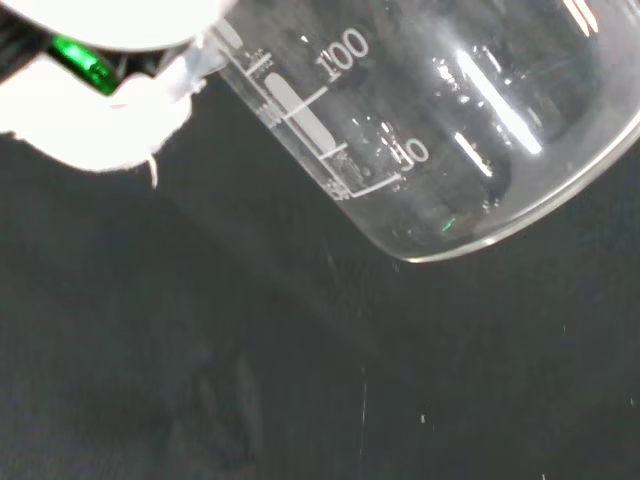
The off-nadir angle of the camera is 18°.
